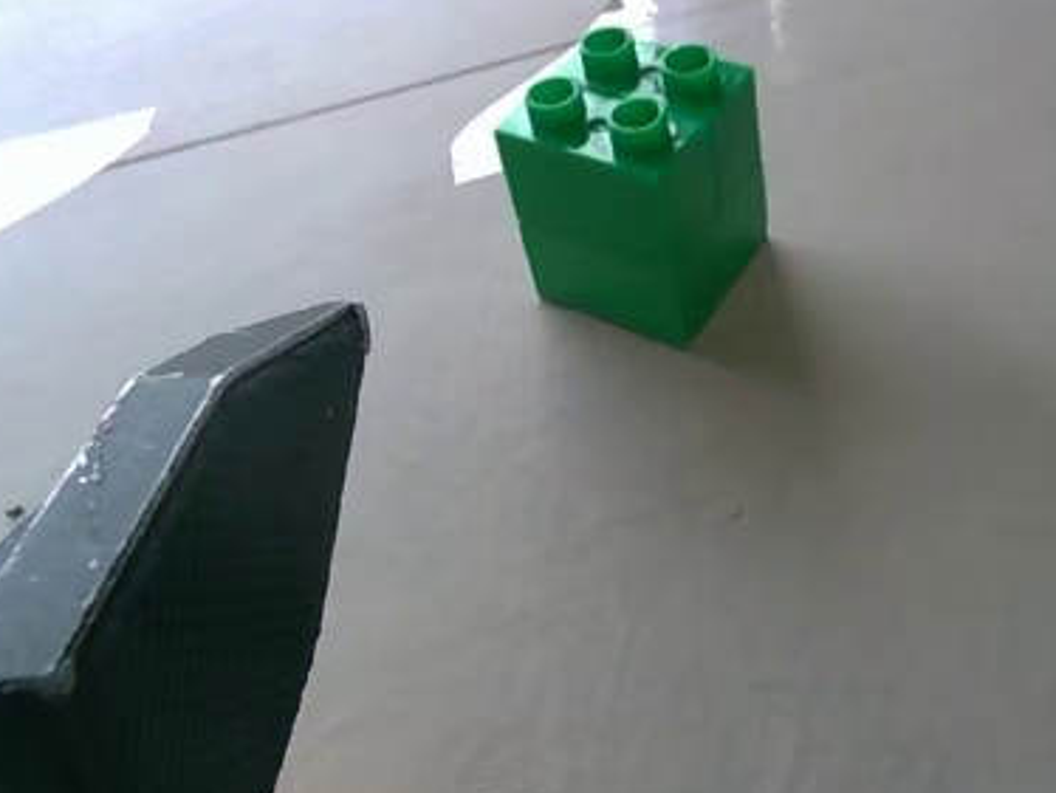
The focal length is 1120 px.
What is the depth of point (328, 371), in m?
0.091
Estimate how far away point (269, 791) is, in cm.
7.5
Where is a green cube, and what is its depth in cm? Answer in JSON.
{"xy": [631, 145], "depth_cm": 16.6}
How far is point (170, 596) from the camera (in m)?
0.066
